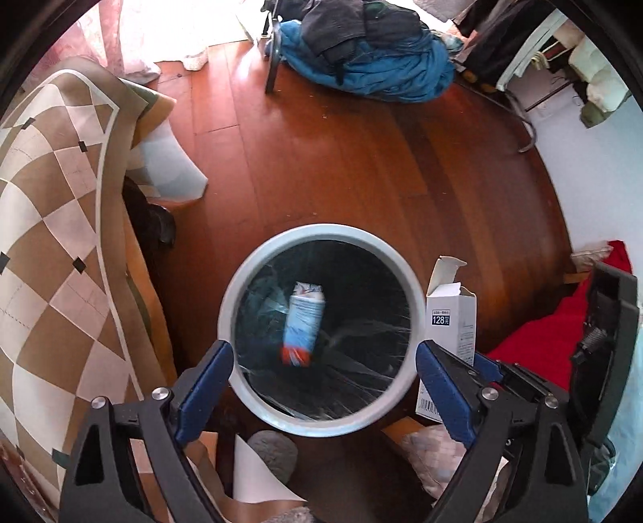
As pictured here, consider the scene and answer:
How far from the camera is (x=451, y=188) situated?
714 mm

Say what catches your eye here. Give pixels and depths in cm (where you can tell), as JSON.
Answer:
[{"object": "round white-rimmed trash bin", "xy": [321, 235], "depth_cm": 28.5}, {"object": "milk carton", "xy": [302, 324]}, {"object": "tall grey-white box", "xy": [451, 334], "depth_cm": 16.7}]

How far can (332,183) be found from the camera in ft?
1.96

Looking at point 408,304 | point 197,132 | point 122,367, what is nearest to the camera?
point 122,367

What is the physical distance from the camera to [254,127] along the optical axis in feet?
1.84

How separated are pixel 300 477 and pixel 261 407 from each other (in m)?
0.46

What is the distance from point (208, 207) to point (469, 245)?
2.511ft

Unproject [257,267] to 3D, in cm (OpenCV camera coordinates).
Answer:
(-7.1, -0.7, 26.2)

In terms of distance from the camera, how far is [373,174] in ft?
2.08

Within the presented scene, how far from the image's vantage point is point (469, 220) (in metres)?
0.72

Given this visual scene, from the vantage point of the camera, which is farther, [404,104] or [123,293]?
[404,104]

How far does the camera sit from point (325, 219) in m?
0.58

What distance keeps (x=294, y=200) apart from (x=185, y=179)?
259 millimetres

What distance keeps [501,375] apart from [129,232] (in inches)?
16.51

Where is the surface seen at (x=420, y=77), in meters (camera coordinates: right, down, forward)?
(0.290, -0.581, 0.523)

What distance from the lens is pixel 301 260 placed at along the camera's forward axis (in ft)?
1.15

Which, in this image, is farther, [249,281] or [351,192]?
[351,192]

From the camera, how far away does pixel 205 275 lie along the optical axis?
49.2 cm
